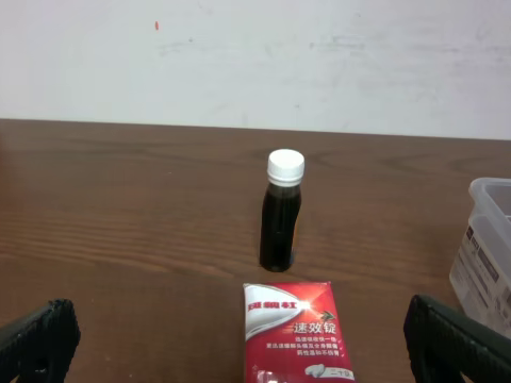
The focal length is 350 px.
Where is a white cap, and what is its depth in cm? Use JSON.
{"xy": [286, 160], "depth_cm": 28.0}
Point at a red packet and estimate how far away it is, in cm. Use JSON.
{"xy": [296, 349], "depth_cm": 22.4}
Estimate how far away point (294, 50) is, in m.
0.530
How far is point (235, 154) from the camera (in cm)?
53.5
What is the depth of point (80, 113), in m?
0.641
